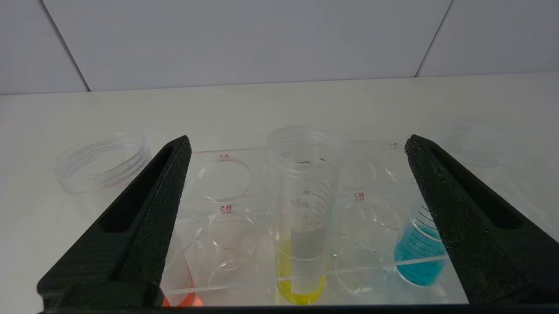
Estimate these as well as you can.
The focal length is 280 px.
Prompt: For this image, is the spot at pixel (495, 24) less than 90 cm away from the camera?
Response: yes

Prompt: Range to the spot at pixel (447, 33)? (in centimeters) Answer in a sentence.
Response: The camera is 37.3 cm from the spot at pixel (447, 33).

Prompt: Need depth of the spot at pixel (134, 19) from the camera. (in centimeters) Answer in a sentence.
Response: It's 32.8 cm away.

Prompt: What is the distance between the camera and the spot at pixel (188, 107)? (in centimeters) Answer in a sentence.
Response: Its depth is about 35.8 cm.

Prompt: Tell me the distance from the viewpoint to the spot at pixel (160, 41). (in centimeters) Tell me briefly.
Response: 35.0 cm, roughly.

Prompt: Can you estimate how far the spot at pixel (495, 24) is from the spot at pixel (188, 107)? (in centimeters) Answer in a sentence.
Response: My estimate is 41.5 cm.

